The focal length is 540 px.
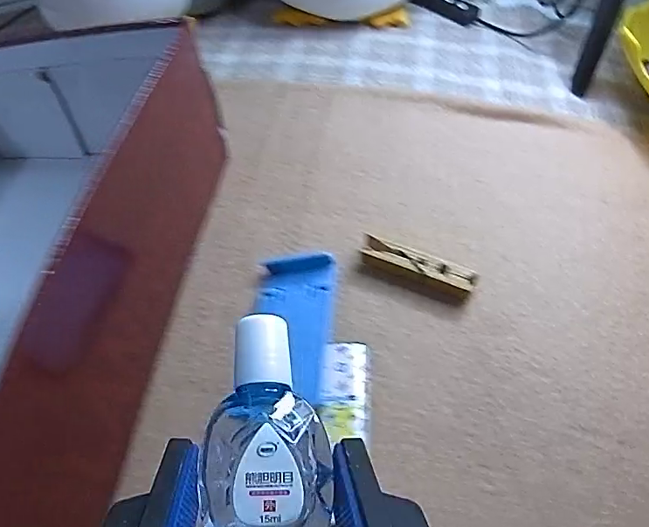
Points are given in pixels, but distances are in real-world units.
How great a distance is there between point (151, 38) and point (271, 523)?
23.3cm

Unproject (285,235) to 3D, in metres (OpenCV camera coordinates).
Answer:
(-0.021, -0.015, 0.288)

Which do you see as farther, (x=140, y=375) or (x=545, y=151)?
(x=545, y=151)

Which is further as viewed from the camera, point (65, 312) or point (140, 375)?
point (140, 375)

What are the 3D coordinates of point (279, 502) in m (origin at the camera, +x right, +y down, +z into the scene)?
(-0.009, 0.050, 0.105)

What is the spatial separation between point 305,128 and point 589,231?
0.18m

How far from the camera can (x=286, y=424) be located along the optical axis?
11.4 centimetres

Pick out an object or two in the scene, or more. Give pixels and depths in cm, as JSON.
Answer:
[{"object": "box", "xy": [105, 251], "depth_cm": 19.3}, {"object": "patterned lighter", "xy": [346, 385], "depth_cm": 23.2}, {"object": "small blue eye-drop bottle", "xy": [265, 478], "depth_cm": 10.6}, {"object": "wooden clothespin", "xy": [419, 267], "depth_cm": 26.0}]

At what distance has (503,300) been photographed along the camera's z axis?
0.860 feet

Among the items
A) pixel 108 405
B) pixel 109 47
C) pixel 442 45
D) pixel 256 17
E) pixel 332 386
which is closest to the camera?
pixel 108 405

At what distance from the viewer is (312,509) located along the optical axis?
107mm

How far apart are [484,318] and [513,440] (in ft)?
0.20

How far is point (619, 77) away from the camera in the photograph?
36.3 cm

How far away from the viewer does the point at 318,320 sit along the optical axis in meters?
0.25

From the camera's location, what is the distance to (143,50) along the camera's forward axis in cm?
25.2

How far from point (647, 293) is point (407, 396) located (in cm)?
15.1

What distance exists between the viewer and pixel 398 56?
376 mm

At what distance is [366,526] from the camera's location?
0.277ft
